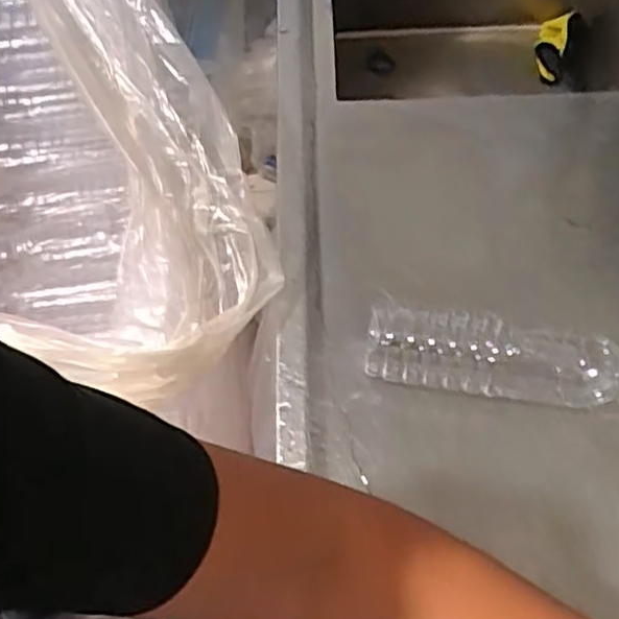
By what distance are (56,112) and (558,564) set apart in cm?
68.3

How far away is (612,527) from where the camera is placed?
48.4 cm

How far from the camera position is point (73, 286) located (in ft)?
2.57

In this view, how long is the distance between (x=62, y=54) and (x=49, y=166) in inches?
9.18

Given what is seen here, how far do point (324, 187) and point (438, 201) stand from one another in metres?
0.12

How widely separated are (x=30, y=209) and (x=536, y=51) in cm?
86.0

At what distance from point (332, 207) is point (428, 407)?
0.26m

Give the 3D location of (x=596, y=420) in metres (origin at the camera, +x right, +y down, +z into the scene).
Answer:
(0.213, 0.082, 0.528)

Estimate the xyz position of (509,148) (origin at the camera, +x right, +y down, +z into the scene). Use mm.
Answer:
(203, -162, 719)

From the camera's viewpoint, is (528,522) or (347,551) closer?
(347,551)

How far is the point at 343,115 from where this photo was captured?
0.69 m

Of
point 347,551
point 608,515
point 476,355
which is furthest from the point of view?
point 476,355

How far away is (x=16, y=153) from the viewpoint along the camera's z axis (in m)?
0.82

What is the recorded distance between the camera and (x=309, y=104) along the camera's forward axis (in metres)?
0.68

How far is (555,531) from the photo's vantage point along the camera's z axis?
0.49 m

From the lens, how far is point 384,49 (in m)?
1.24

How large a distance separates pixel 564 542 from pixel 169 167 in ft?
1.40

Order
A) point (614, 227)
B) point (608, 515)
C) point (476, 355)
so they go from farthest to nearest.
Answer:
1. point (614, 227)
2. point (476, 355)
3. point (608, 515)

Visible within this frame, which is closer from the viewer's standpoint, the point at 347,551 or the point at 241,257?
the point at 347,551

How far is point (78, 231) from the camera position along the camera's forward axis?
2.494 feet

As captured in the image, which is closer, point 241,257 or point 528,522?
point 528,522

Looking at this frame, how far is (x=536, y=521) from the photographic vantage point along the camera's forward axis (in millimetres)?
501

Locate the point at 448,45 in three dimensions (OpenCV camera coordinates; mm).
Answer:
(243, -462, 1246)
